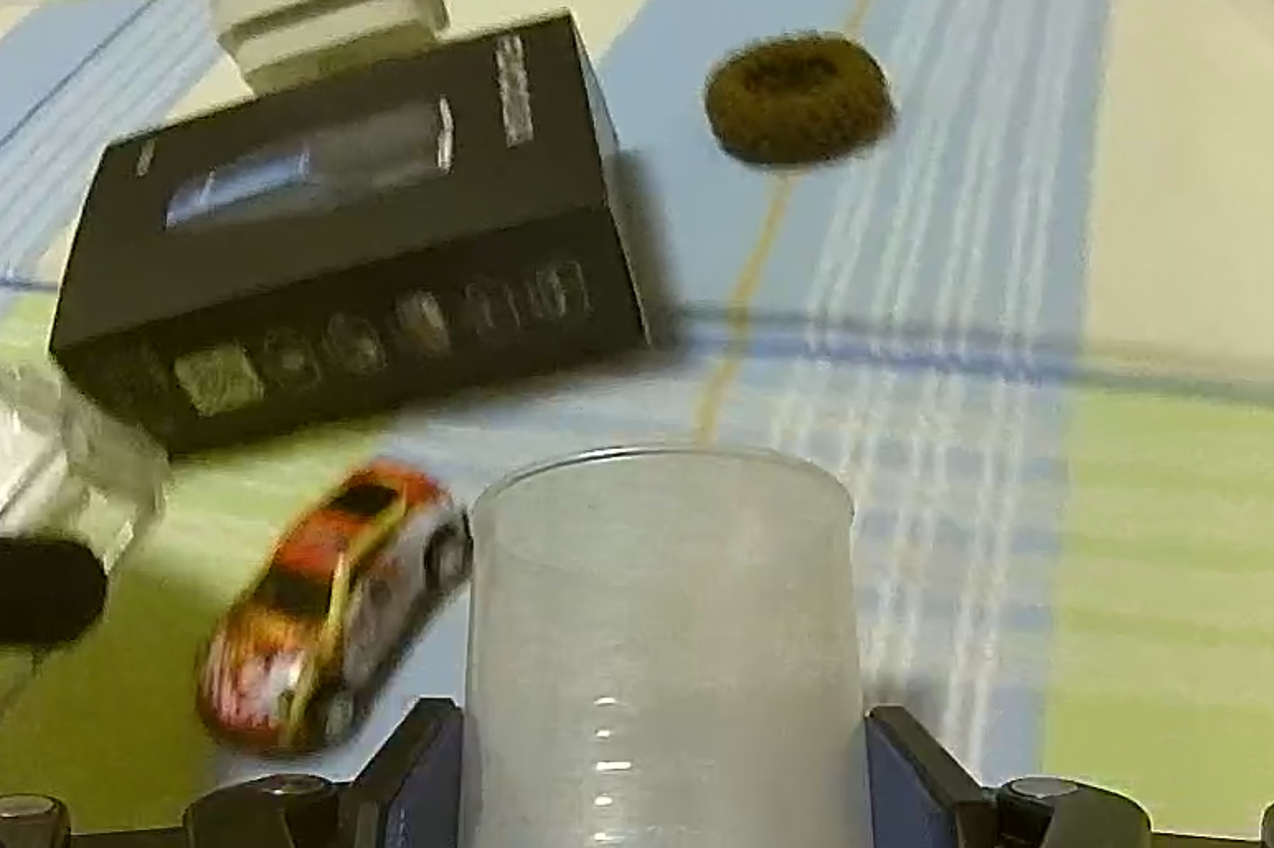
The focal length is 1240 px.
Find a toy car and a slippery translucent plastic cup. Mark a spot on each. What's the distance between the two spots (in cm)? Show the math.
Toy car: at (329, 603), depth: about 21.5 cm
Slippery translucent plastic cup: at (660, 749), depth: about 12.6 cm
Gap in the image plane: about 5.9 cm
Depth gap = 21.5 - 12.6 = 8.9 cm
Straight-line distance = sqrt(gap in the image plane^2 + depth gap^2) = sqrt(5.9^2 + 8.9^2) = 10.7 cm
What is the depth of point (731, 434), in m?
0.253
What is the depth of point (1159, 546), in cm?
21.8
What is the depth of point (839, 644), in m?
0.140
